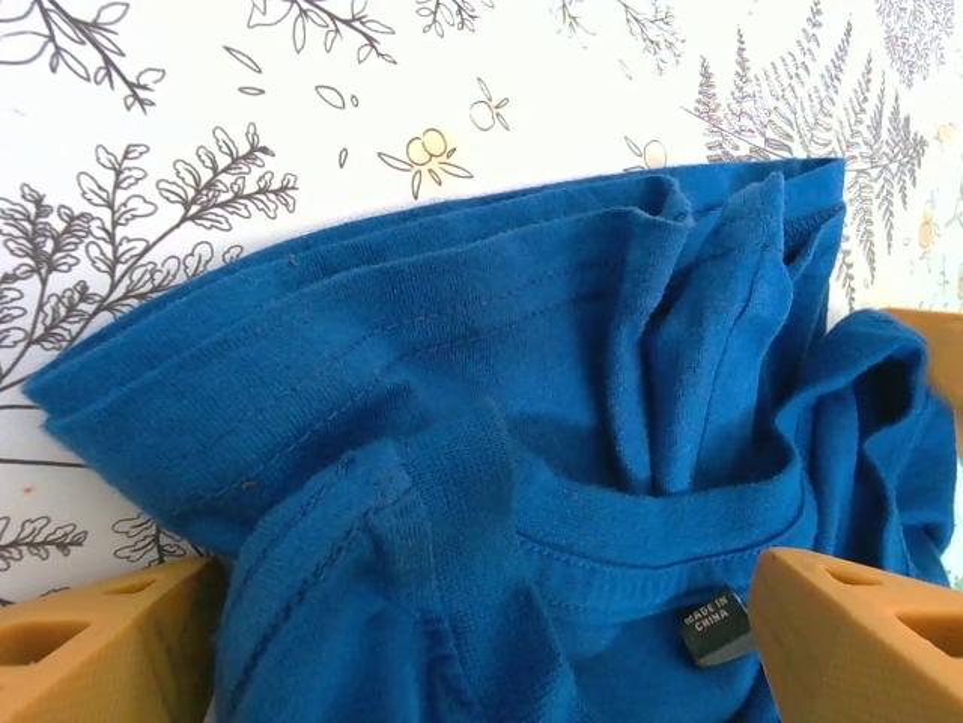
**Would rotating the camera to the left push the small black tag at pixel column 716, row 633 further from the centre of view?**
yes

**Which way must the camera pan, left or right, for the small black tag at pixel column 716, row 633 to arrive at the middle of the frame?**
right

